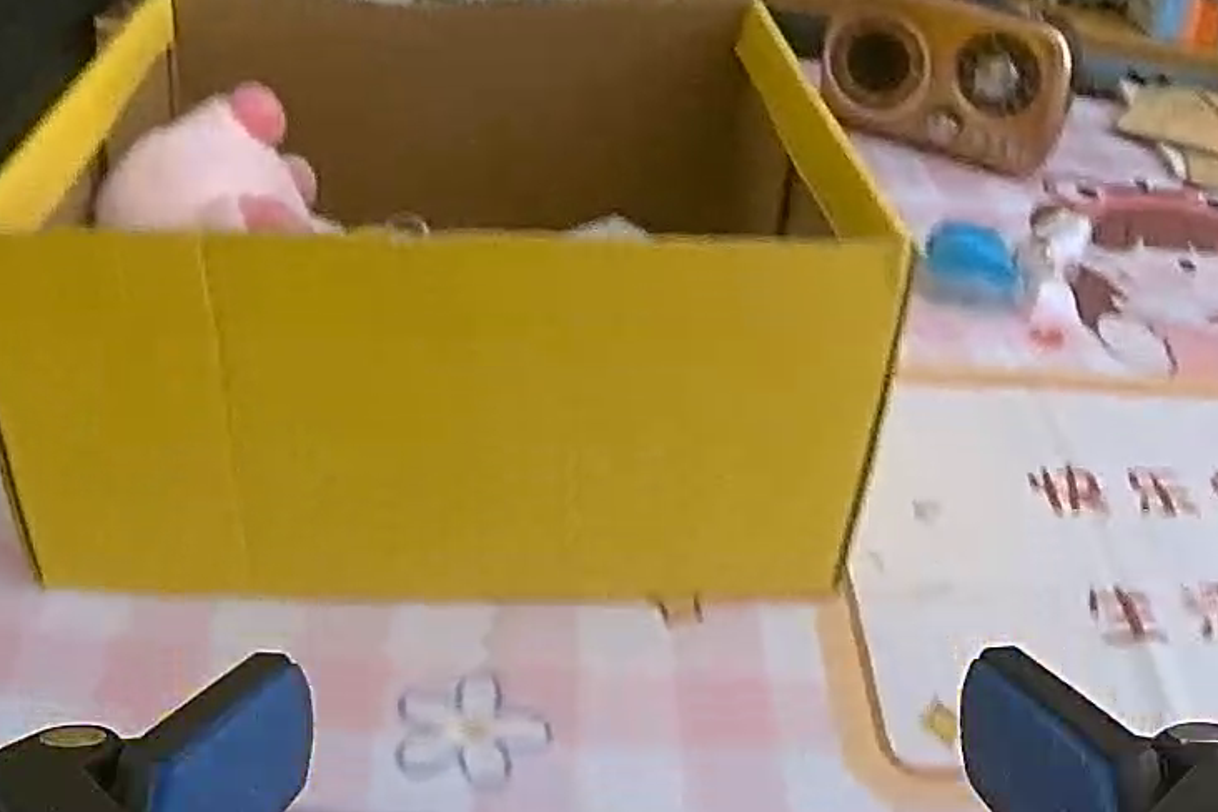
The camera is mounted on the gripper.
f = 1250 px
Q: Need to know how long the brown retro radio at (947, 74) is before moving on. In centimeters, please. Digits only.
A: 13.7
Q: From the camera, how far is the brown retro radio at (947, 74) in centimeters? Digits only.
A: 64.0
